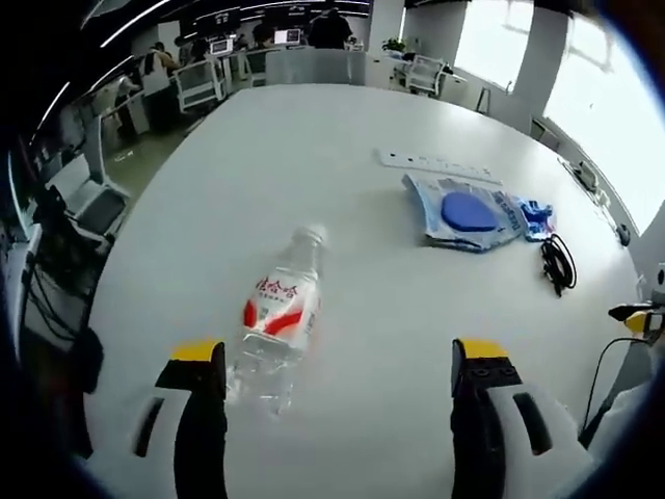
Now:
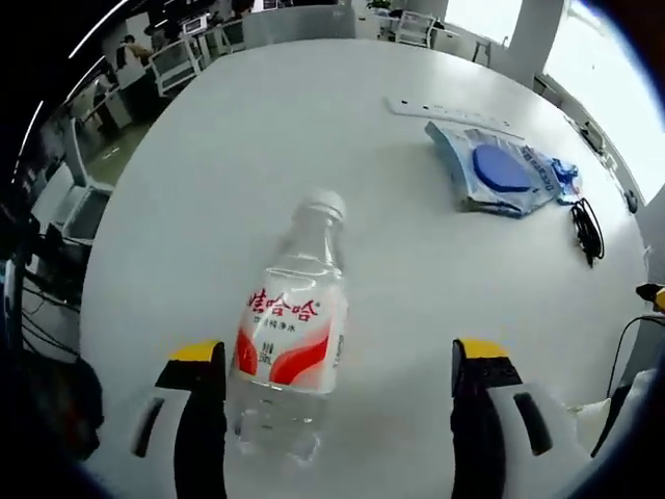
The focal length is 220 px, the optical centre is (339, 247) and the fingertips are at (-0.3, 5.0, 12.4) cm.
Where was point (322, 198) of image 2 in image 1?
[310, 228]
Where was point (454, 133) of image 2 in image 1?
[428, 183]
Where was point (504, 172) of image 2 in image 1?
[470, 214]
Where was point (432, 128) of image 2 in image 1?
[407, 179]
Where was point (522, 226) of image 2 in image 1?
[484, 259]
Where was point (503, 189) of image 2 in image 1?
[465, 229]
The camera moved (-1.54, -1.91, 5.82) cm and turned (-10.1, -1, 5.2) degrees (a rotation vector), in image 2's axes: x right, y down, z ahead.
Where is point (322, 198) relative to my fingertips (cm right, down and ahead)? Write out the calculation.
Match in image 1: (310, 228)
Lens distortion: small
Corrected for the turn = (310, 228) rotated by (10.1, 1, -5.2) degrees = (310, 191)
Disparity in x = 310 - 322 = -12 px
Pixels from centre = 310 - 339 = -29 px
Depth = (focal length · move right - pixels from centre · move ahead) / disparity = (220 · (-1.54) - (-29) · 5.82) / (-12) = (-338.8 - (-168.78)) / (-12) = -170.02 / (-12) = 14.2 cm
Right of the camera = (x - centre x) · depth / focal length = (322 - 339) · 14.2 / 220 = -1.1 cm
Down from the camera = (y - centre y) · depth / focal length = (198 - 247) · 14.2 / 220 = -3.2 cm
Offset = (right, down, depth) - fingertips = (-1.1, -3.2, 14.2) - (-0.3, 5.0, 12.4) = (-0.8, -8.2, 1.8) cm
If I closed now, would that point be between the fingertips? no
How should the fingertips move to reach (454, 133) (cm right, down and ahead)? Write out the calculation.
Match in image 1: (428, 183)
Lens distortion: too large to triangulate
Estimated depth ≈ 22.0 cm
Right of the camera ≈ 14.5 cm
Down from the camera ≈ -14.2 cm
Offset = (right, down, depth) - fingertips = (14.5, -14.2, 22.0) - (-0.3, 5.0, 12.4) = (14.8, -19.2, 9.6) cm
If I closed now, would that point be between the fingertips? no
